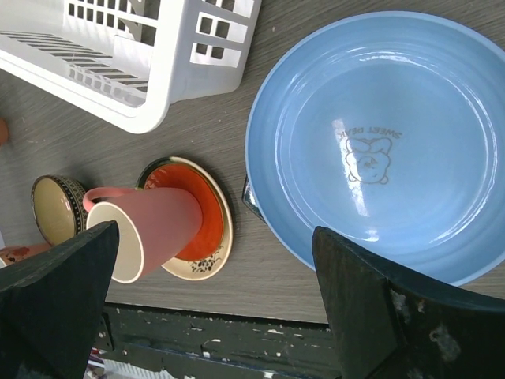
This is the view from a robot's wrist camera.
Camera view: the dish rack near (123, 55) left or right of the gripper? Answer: left
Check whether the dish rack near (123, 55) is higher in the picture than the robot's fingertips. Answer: yes
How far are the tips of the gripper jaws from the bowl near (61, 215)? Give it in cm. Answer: 39.5
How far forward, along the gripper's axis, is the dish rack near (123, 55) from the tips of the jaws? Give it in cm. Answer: 23.5
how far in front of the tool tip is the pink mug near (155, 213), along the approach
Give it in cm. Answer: 10.9
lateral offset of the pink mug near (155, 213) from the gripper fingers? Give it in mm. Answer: left 58
